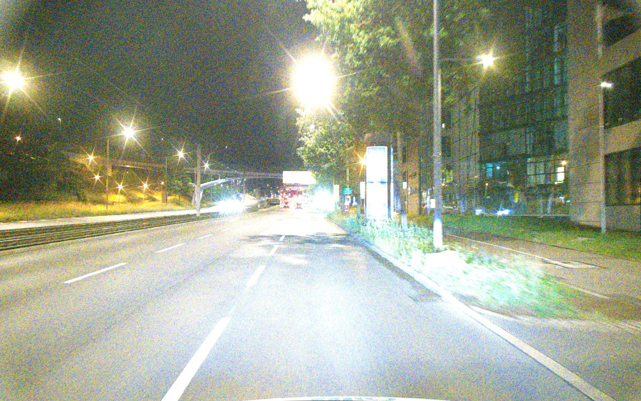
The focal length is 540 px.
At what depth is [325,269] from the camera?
12.4 meters

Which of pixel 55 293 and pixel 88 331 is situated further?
pixel 55 293

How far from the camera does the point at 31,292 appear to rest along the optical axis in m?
8.40

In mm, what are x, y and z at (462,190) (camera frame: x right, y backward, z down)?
(15529, -61254, -720)

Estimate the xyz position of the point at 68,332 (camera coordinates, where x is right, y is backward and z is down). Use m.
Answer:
(-2.91, -6.11, 1.46)

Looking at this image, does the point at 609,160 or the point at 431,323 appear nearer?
the point at 431,323

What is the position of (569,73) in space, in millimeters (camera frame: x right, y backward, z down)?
(12456, -27579, -6030)

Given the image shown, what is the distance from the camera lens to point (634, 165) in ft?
72.8

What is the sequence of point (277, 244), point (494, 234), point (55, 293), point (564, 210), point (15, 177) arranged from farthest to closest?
1. point (15, 177)
2. point (564, 210)
3. point (494, 234)
4. point (277, 244)
5. point (55, 293)

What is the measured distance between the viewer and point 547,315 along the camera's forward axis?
7.03 meters

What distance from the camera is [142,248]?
16157mm

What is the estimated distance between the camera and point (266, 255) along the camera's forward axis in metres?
15.1

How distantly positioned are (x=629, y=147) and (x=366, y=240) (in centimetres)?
1171

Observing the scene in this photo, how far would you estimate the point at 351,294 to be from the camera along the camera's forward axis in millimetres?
9047

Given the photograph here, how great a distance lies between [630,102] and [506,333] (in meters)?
19.8

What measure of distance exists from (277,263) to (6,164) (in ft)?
224

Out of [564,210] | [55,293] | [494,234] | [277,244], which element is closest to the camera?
[55,293]

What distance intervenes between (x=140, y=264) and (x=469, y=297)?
24.9 feet

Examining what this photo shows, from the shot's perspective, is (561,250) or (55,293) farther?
(561,250)

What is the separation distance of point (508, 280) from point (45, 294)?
7.21 metres

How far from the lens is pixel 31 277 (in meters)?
9.97

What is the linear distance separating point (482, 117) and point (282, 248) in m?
57.5

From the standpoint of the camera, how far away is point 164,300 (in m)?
8.05
